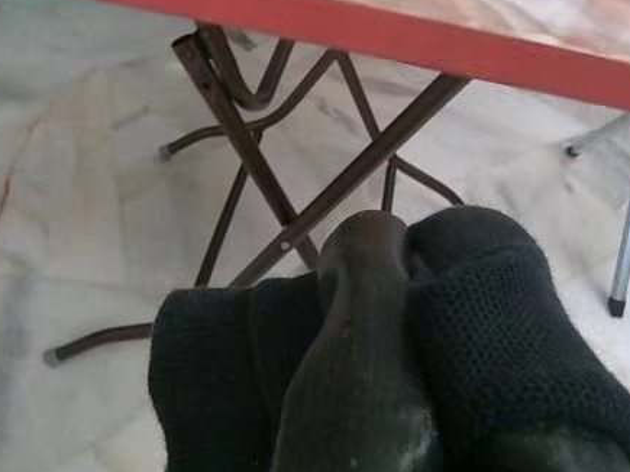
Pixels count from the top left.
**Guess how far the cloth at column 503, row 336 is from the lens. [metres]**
Roughly 0.063 m.

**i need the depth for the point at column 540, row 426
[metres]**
The depth is 0.062 m.

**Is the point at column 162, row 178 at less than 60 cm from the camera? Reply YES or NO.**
NO

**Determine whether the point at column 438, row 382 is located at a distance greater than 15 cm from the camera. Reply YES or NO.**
NO

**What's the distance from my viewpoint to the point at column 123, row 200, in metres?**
Somewhere near 1.039 m.

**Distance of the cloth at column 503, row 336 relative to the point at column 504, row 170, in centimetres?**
That's roughly 123.1 cm.

